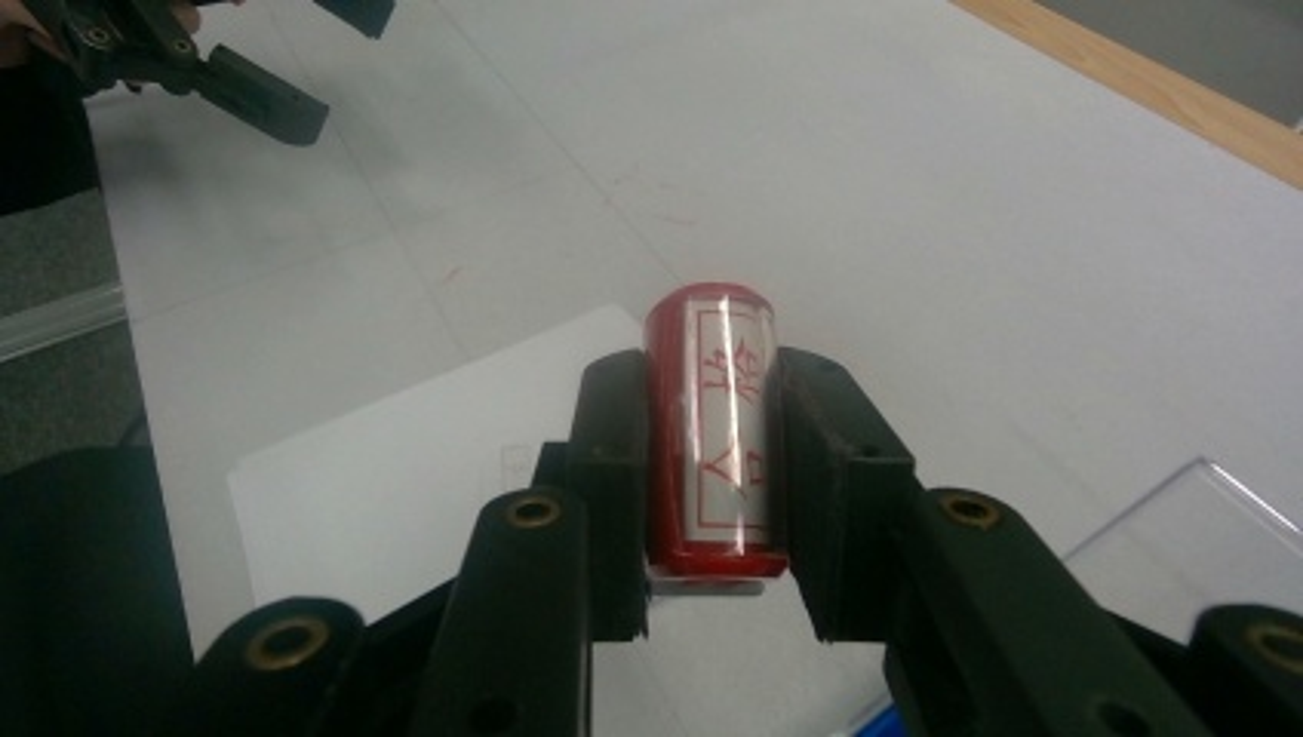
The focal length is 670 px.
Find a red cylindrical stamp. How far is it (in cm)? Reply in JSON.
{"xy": [711, 348], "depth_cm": 9.7}
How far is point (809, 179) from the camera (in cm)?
32.3
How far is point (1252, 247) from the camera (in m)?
0.303
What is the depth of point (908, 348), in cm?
26.1
